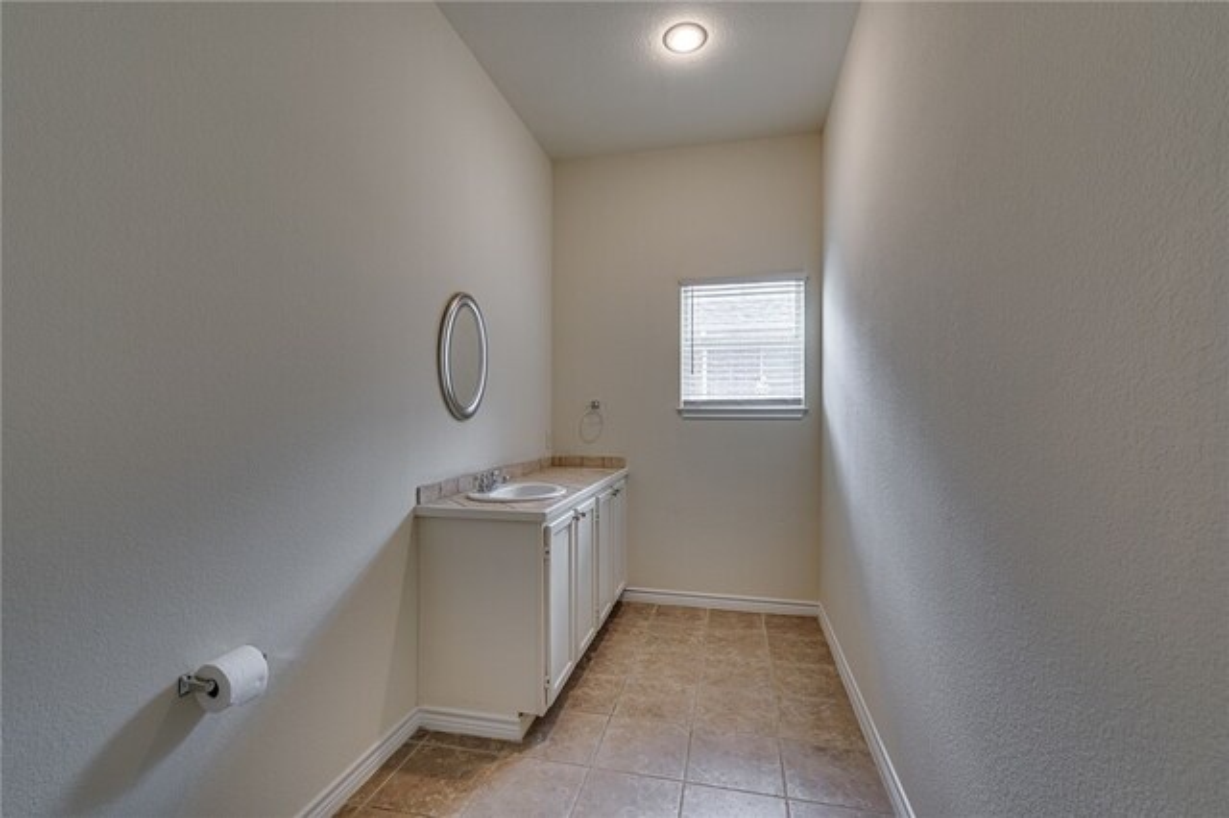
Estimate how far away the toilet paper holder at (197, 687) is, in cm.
115.9
